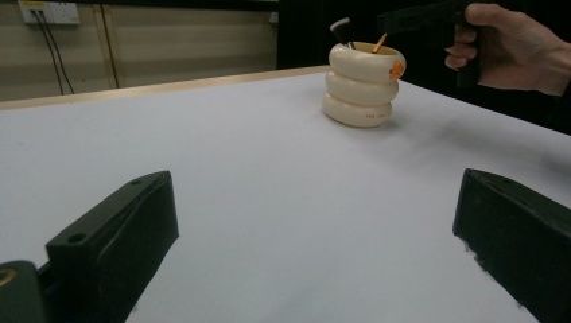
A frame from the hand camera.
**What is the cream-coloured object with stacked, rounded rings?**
A pot-like holder

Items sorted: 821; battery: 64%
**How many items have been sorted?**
821 items

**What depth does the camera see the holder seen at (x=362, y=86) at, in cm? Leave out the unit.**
37.5

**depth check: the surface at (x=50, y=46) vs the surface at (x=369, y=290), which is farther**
surface at (x=50, y=46)

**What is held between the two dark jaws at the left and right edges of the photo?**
Nothing

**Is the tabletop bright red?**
No, the tabletop is white.

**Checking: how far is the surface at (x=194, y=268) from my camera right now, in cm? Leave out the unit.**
19.0

